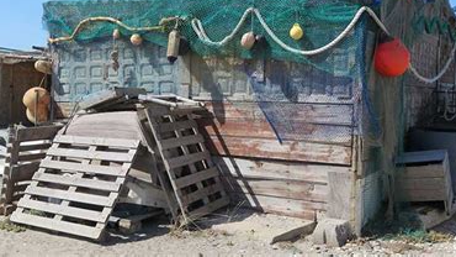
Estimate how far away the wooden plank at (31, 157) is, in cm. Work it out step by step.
Edges: (18, 157), (45, 155)
Physical size ≈ 37.0 cm
Apparent size = sqrt((45 - 18)^2 + (157 - 155)^2) = 27 px
Focal length ≈ 550 px
Depth = focal length * physical size / apparent size = 550 * 37.0 / 27 = 753.7 cm
